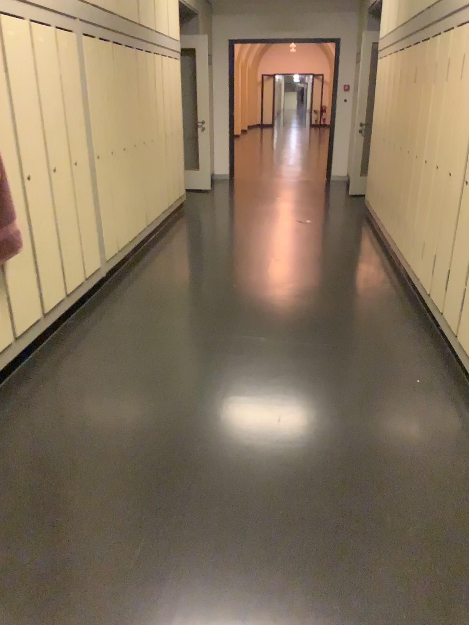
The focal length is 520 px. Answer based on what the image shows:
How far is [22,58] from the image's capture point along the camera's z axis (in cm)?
270

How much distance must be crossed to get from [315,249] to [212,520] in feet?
11.4

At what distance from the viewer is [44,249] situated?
2.99 meters

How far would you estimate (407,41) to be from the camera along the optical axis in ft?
13.9

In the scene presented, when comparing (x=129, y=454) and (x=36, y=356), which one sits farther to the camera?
(x=36, y=356)

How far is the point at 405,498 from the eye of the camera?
1939 mm

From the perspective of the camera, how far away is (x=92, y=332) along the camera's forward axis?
3.29 meters

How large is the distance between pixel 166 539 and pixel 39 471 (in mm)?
647

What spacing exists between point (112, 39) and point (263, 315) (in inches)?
94.7

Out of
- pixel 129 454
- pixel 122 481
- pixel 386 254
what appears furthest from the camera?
pixel 386 254

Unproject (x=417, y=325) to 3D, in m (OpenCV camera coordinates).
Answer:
(1.19, 0.12, 3.36)

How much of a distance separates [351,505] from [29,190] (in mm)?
2207

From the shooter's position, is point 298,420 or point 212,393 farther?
point 212,393

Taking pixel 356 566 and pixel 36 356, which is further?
pixel 36 356

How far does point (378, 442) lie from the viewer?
2.24 metres

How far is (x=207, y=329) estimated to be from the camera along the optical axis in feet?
10.9

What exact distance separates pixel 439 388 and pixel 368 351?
1.59 feet

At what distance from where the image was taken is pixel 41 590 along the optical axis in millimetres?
1578

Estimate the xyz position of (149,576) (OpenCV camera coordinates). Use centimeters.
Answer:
(-26, 84, 162)

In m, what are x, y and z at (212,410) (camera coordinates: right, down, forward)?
(-0.10, 0.50, 2.49)

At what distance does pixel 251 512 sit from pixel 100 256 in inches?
103

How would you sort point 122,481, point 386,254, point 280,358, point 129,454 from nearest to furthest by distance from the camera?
1. point 122,481
2. point 129,454
3. point 280,358
4. point 386,254

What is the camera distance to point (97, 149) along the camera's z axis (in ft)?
12.5
